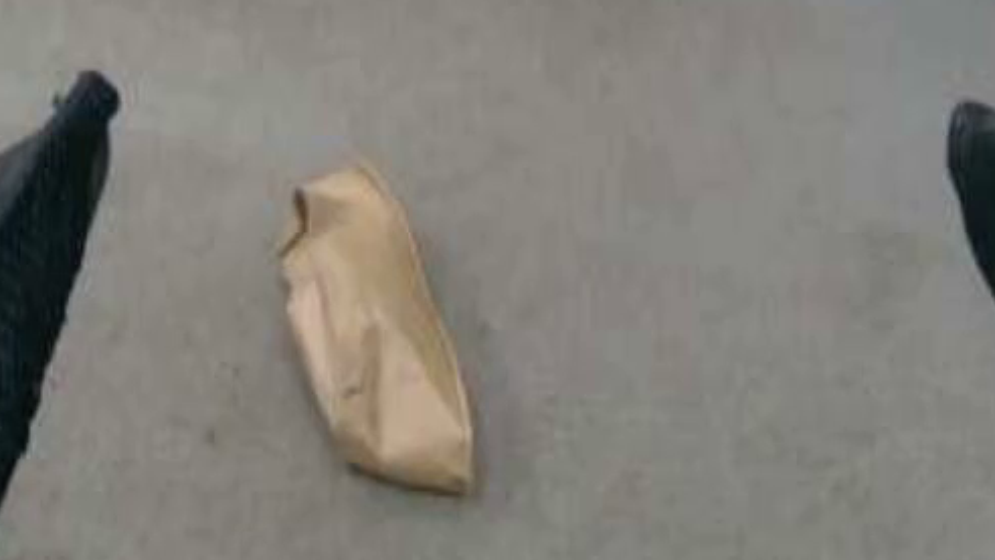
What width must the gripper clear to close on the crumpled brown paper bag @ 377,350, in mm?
Maybe 84 mm.
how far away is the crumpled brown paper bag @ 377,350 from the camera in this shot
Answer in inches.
22.0 in, roughly.
